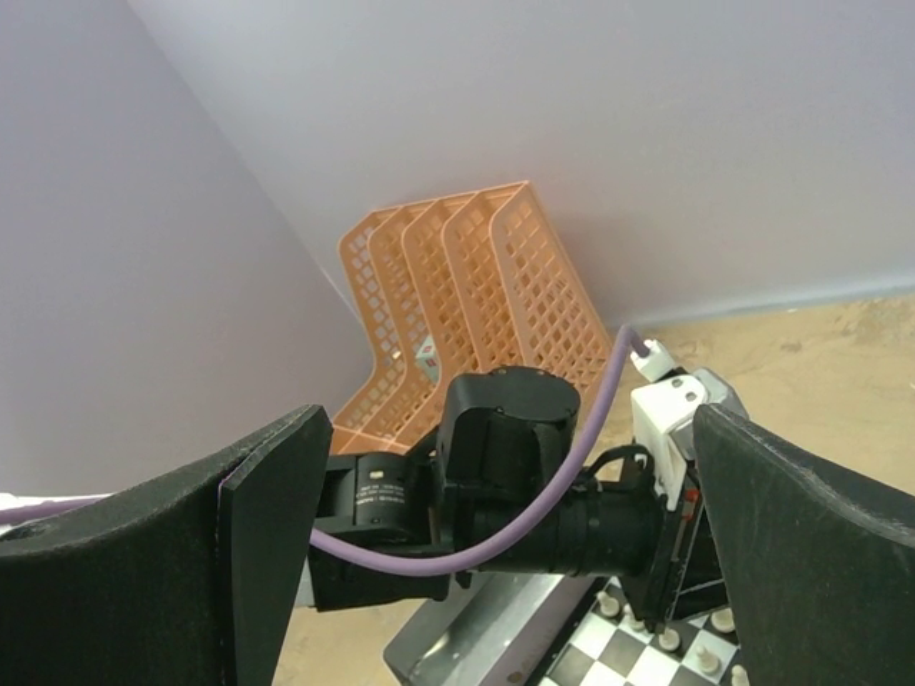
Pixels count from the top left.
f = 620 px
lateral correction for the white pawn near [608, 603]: Right: 8.1 centimetres
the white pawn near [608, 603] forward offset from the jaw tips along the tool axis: 8.3 centimetres
